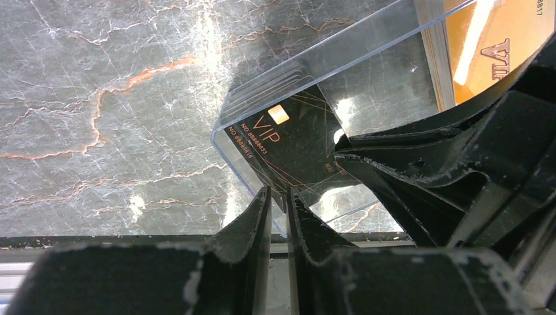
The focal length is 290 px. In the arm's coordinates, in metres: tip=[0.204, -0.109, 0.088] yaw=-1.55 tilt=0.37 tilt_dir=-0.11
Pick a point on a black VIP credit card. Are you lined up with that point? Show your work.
Black VIP credit card: at (284, 138)
Going straight down, the gripper lands at: (276, 159)
Offset right in the picture ≈ 0.005 m
Offset up in the picture ≈ 0.015 m
Picture right, in the arm's axes = (cos(yaw), sin(yaw)) = (cos(-1.55), sin(-1.55)) = (0.021, -1.000)
Picture up, in the arm's axes = (-sin(yaw), cos(yaw)) = (1.000, 0.021)
Move = offset right * picture right + offset up * picture up = 0.005 * (0.021, -1.000) + 0.015 * (1.000, 0.021) = (0.015, -0.005) m
New position = tip + move = (0.204, -0.109) + (0.015, -0.005) = (0.219, -0.114) m
Length of the move = sqrt(0.015^2 + (-0.005)^2) = 0.016 m
Lined up (within 0.02 m)? 0.016 < 0.02, so yes
